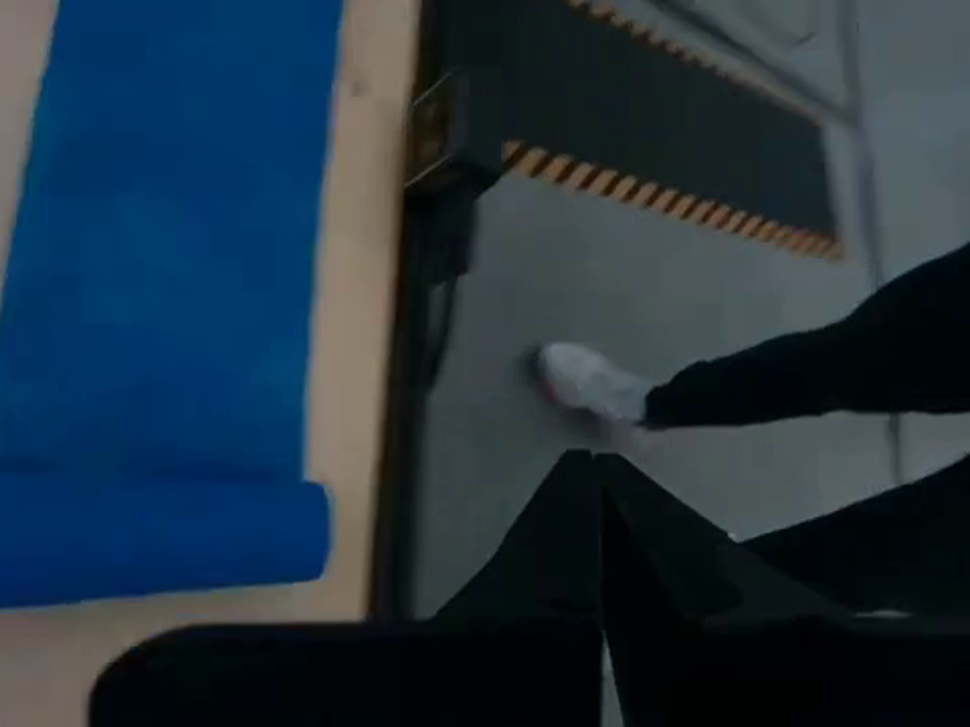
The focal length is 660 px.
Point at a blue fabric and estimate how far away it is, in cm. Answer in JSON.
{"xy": [144, 396], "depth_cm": 22.8}
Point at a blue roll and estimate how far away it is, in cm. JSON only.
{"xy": [55, 538], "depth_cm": 18.1}
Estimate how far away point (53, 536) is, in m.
0.18
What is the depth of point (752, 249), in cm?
170.0
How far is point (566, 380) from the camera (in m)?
1.21
